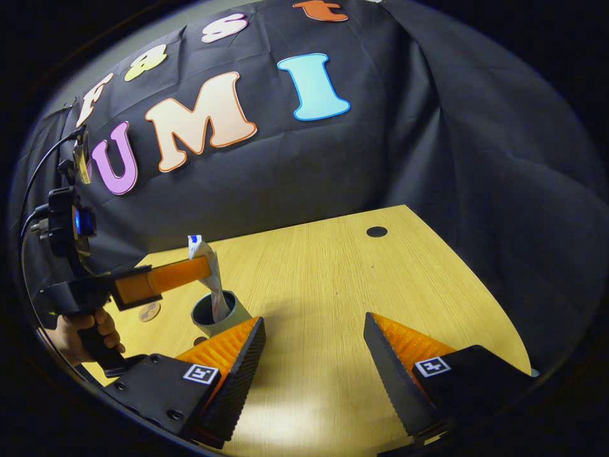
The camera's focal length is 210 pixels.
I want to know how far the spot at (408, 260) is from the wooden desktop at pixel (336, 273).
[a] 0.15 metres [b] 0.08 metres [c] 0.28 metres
[a]
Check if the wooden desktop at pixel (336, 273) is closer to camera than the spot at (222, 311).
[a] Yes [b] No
[b]
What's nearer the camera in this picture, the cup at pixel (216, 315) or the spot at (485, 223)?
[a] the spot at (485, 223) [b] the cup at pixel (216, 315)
[b]
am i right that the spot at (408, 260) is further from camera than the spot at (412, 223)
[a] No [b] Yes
[a]
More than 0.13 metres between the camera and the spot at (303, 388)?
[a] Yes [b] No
[a]
